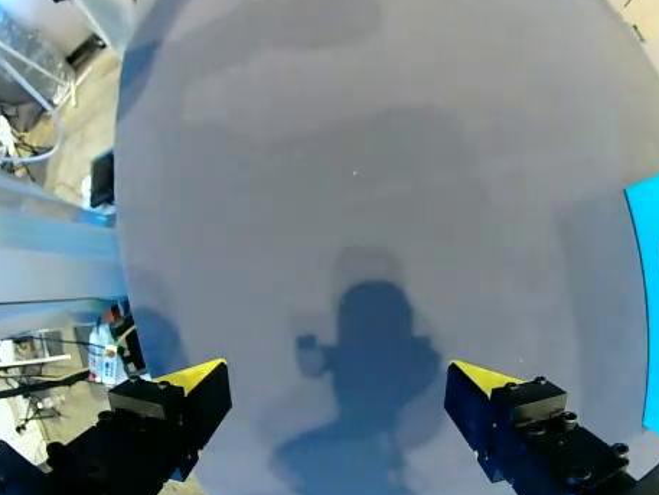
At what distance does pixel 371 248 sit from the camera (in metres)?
0.284

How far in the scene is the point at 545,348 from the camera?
0.250 meters

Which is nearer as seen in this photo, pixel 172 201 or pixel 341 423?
pixel 341 423

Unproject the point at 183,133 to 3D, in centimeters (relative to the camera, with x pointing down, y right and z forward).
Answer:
(-14.0, -17.9, 32.4)

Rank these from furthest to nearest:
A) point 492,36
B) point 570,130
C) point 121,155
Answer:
point 121,155
point 492,36
point 570,130

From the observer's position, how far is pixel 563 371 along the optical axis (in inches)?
9.59

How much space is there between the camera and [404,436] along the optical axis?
264 millimetres

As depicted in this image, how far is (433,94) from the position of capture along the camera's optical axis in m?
0.288

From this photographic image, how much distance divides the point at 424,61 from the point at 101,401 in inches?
74.82

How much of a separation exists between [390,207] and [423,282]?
78mm

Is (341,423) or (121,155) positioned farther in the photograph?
(121,155)

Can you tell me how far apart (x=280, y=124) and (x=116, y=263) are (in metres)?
0.599

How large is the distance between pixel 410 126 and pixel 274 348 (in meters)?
0.265

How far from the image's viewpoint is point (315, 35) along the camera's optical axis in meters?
0.313

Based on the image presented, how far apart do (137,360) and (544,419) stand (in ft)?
3.387

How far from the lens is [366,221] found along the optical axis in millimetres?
287

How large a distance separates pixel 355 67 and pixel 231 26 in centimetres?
20.5

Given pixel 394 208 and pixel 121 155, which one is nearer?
pixel 394 208

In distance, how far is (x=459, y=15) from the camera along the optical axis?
11.47 inches

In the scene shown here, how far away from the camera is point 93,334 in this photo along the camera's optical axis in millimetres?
751

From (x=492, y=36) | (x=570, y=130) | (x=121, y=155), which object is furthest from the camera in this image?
(x=121, y=155)

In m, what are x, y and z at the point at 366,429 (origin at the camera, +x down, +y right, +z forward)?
(0.186, 0.037, 0.270)

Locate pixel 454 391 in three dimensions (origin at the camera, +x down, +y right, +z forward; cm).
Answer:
(5.7, 4.9, 10.3)
